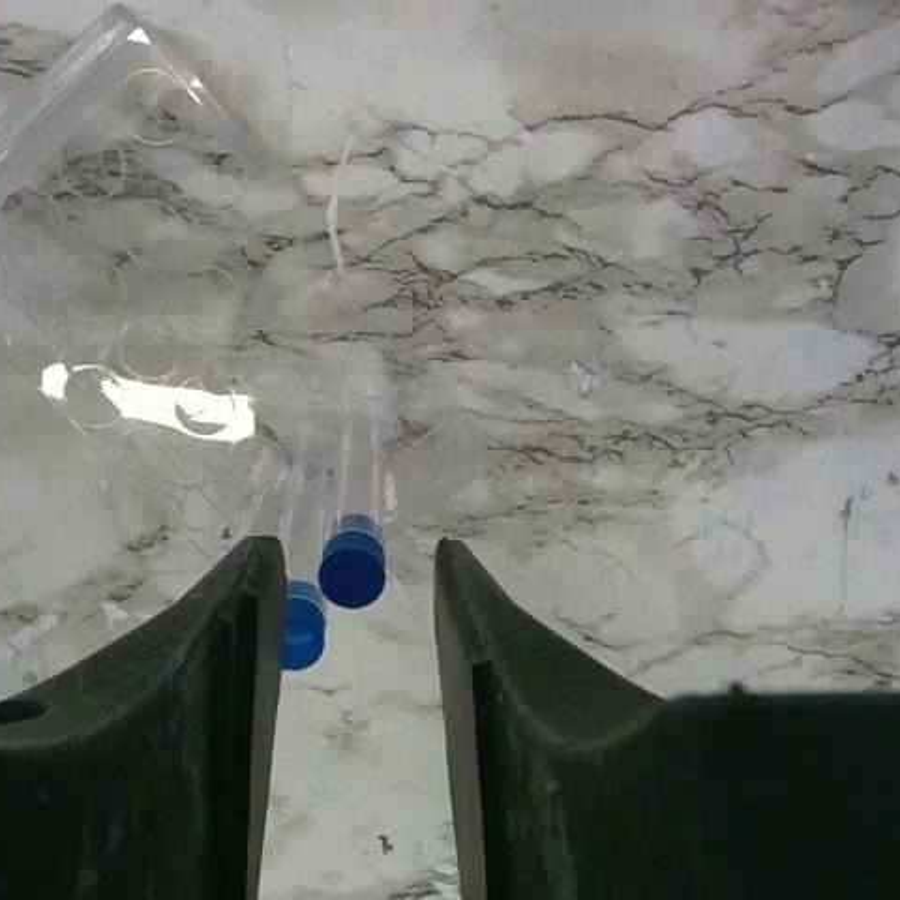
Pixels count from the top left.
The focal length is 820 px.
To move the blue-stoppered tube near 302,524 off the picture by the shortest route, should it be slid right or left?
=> Left
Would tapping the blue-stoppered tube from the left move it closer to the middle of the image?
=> Yes
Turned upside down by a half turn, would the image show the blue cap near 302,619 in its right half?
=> Yes
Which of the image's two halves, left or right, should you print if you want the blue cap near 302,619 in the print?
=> Left
